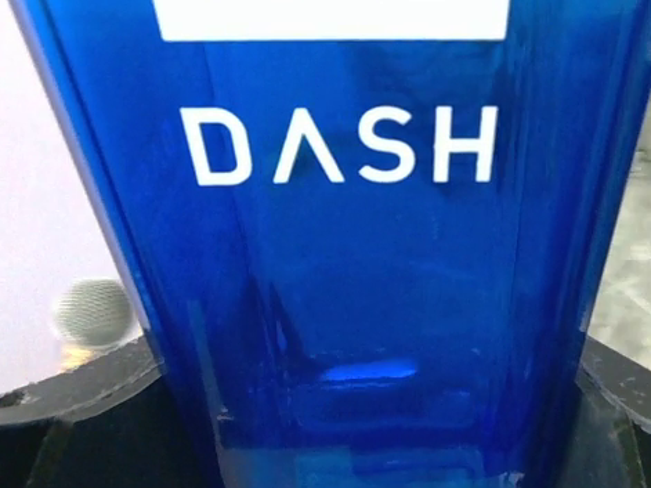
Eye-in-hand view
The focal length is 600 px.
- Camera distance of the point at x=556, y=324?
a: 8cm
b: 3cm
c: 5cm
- a: 8cm
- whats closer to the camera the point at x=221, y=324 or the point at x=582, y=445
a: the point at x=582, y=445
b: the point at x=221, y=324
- a: the point at x=582, y=445
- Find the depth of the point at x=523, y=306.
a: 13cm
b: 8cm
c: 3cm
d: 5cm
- b: 8cm
